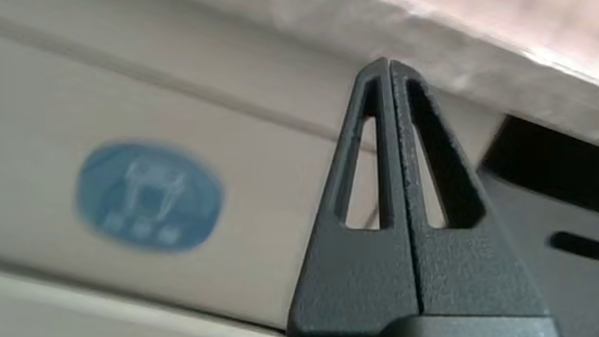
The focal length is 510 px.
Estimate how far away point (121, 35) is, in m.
0.295
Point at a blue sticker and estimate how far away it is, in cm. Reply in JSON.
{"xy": [148, 194], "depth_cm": 35.2}
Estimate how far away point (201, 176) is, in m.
0.348
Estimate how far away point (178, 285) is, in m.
0.398
